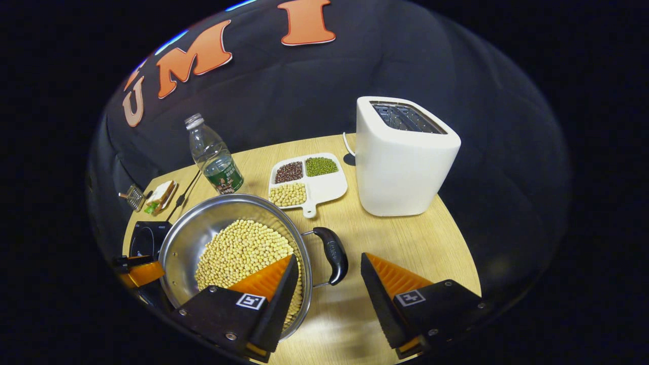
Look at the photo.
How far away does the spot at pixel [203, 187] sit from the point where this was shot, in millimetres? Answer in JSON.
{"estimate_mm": 350}

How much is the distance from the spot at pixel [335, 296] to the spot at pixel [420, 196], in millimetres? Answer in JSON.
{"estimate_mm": 177}

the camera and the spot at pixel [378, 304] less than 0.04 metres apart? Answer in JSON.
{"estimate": false}

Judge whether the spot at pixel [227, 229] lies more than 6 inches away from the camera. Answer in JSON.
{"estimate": true}

